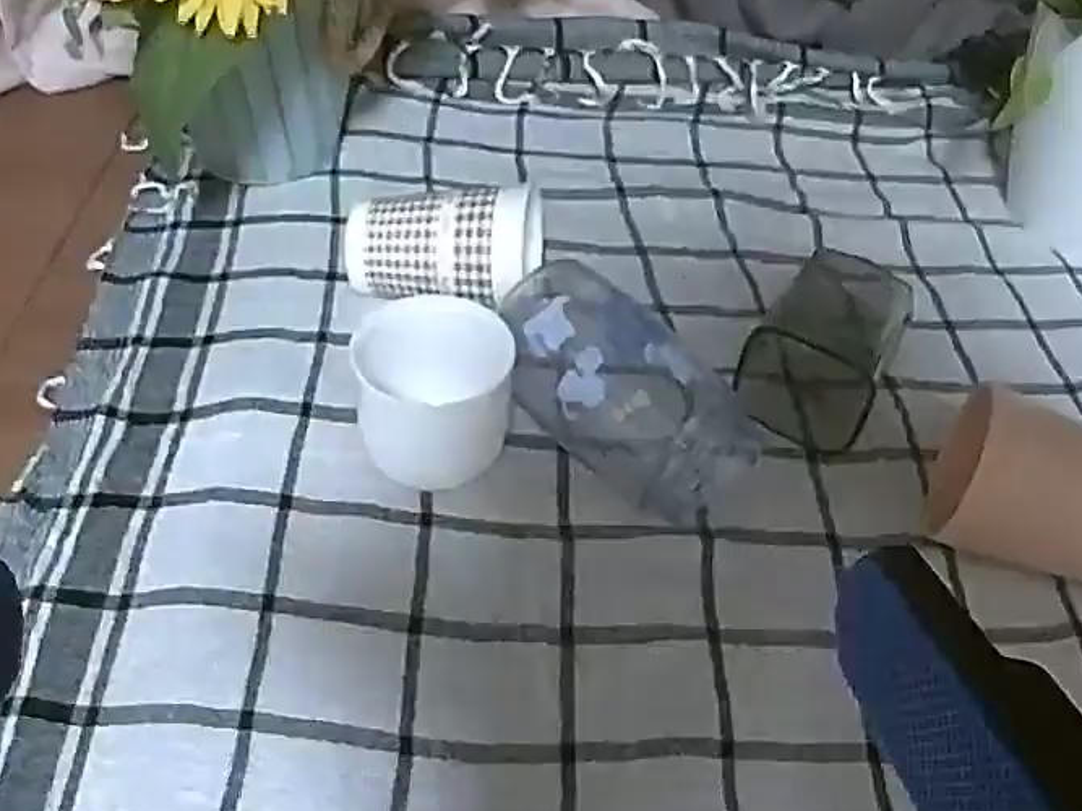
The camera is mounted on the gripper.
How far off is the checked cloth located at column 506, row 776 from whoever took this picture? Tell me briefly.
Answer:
Approximately 32.2cm.
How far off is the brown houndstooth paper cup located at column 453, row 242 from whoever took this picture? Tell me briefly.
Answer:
Approximately 49.1cm.
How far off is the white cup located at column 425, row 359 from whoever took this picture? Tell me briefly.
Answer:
Approximately 41.6cm.
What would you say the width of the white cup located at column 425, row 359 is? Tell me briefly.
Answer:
About 6.0cm, judging by the image.
